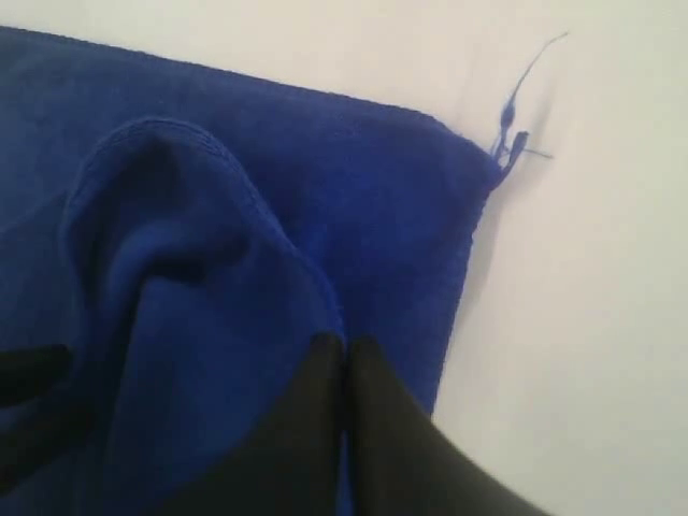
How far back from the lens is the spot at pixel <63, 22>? 26.3 centimetres
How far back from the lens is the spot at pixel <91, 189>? 21.8 centimetres
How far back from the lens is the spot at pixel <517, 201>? 19.3 centimetres
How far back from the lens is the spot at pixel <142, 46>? 24.8 centimetres
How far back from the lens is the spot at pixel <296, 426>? 7.9 centimetres
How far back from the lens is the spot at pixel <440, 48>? 21.3 centimetres
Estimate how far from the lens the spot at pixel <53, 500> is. 20.1 centimetres
